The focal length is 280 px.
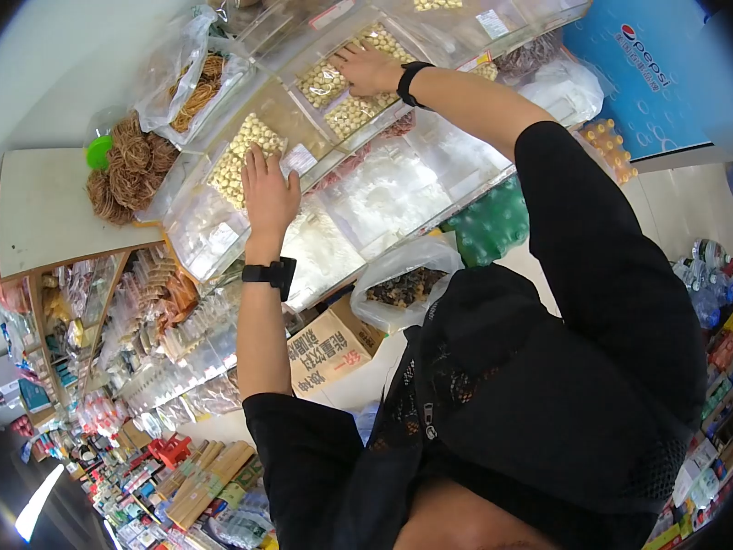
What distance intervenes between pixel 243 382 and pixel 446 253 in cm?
56.2

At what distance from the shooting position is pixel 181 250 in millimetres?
578

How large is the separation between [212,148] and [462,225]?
720mm

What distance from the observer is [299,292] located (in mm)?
846

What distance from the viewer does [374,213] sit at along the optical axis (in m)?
0.757

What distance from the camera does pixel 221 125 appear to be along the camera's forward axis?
0.463m

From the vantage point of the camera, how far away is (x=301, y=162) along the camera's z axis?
18.60 inches

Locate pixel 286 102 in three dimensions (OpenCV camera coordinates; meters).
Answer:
(-0.150, -0.324, 0.445)

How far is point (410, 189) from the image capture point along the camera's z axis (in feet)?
2.342

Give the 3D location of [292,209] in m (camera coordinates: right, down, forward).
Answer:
(-0.109, -0.095, 0.395)

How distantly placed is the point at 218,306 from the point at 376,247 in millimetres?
533

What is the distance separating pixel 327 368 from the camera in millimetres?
807

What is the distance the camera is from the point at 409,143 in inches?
26.26

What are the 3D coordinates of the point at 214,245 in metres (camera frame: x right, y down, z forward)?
(-0.341, -0.066, 0.563)

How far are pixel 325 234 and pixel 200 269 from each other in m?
0.376

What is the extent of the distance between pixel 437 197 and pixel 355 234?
25.8cm

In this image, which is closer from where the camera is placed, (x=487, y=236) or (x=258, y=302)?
(x=258, y=302)

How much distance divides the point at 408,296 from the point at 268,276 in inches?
20.35

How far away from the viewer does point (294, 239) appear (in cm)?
80.3
